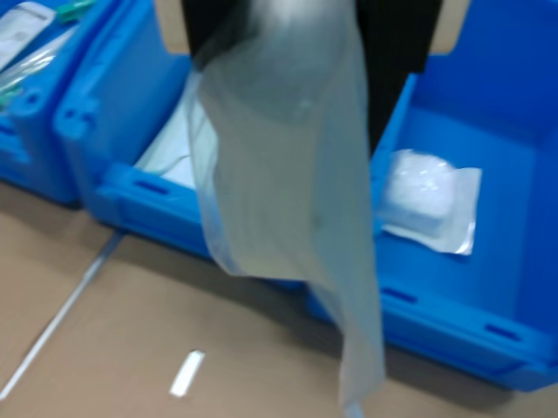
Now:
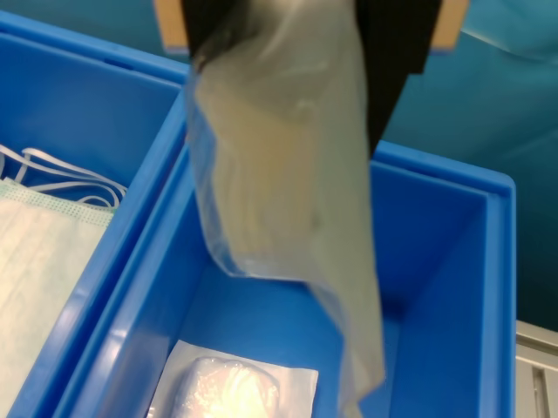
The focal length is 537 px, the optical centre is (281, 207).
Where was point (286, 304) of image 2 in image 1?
[441, 136]
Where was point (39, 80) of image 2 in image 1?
out of view
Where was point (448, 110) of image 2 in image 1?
out of view
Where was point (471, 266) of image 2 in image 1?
out of view
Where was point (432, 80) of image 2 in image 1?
out of view
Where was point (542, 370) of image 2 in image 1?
out of view
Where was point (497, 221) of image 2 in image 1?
out of view
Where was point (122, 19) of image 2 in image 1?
out of view
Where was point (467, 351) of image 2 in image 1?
out of view
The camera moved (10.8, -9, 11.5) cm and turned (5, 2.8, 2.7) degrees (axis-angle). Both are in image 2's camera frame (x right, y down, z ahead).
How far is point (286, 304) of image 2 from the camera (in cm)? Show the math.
In image 1: (441, 136)
Lens distortion: small
Without the rotation = (441, 136) rotated by (-5, -2.8, -2.7) degrees = (409, 177)
Disparity in y = 177 - 304 = -127 px
Pixels from centre = 177 - 207 = -30 px
Depth = (focal length × move down - pixels from centre × move ahead) / disparity = (537 × (-9) - (-30) × 11.5) / (-127) = (-4833 - (-345)) / (-127) = -4488 / (-127) = 35.3 cm
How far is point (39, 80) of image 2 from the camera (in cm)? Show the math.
In image 1: out of view, so can't triangulate
Depth by eye ≈ 29.9 cm
